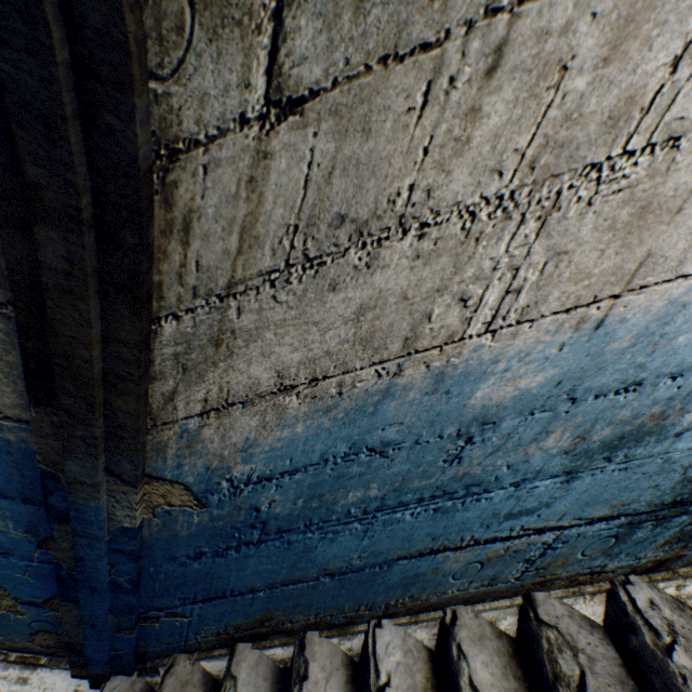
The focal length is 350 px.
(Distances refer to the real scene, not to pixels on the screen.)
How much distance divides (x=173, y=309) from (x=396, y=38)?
0.65 meters

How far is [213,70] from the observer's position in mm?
541

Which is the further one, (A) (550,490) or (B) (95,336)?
(A) (550,490)

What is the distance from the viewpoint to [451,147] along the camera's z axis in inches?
24.3

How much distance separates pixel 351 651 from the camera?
140 centimetres

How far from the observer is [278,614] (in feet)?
4.52

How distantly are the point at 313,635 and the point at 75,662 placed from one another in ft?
3.41

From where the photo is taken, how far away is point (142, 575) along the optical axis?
1.25 m

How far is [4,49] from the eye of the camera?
47 centimetres

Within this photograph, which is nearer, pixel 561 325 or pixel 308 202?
pixel 308 202

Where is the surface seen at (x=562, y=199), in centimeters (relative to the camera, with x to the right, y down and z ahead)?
(41, -28, 66)

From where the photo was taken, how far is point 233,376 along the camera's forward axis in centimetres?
85

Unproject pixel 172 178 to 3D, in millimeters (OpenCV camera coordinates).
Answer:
(-317, -305, 632)

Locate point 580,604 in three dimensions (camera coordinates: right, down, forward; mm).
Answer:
(864, 955, 1276)

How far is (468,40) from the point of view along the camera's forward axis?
1.77 ft

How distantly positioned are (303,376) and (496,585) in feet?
3.73

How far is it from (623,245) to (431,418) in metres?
0.56

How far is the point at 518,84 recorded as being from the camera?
57 cm

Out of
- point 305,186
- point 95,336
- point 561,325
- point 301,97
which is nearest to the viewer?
point 301,97

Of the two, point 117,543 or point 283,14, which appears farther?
point 117,543

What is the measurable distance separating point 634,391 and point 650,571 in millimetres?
868

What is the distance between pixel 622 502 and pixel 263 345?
1.18 metres

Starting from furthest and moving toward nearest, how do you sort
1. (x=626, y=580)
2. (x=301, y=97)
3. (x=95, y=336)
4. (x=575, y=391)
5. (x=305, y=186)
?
1. (x=626, y=580)
2. (x=575, y=391)
3. (x=95, y=336)
4. (x=305, y=186)
5. (x=301, y=97)
